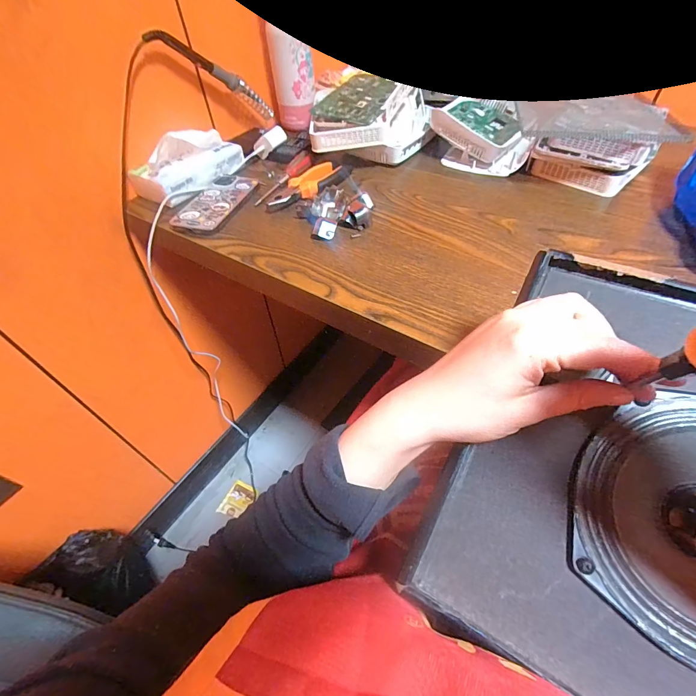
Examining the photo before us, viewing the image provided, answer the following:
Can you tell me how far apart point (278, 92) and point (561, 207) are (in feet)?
1.61

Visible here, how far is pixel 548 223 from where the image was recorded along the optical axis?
44.6cm

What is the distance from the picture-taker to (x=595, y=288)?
231mm

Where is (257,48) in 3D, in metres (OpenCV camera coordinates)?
(-0.146, -0.483, 0.578)

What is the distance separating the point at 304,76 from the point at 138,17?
0.792 ft

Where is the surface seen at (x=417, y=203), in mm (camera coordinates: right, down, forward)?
(95, -198, 491)

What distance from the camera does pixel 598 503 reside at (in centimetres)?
19.7

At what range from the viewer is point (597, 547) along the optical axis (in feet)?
0.62

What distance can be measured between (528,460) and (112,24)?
0.62 metres

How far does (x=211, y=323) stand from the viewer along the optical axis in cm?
73.6

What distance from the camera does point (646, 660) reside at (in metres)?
0.17

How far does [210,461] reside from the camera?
96.7 centimetres

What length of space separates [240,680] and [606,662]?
0.17m

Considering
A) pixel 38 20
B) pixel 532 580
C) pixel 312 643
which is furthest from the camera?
pixel 38 20

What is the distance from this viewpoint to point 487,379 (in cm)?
18.0

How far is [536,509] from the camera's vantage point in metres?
0.20

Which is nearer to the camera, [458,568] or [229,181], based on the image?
[458,568]

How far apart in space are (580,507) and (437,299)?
0.742 ft

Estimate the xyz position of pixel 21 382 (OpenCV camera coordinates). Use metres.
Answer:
(-0.478, 0.051, 0.526)

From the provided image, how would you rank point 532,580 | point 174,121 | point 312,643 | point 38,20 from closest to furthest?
point 312,643 → point 532,580 → point 38,20 → point 174,121

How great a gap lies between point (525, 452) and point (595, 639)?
9.2cm

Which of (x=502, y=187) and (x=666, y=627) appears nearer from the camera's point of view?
(x=666, y=627)

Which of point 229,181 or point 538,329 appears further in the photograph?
point 229,181
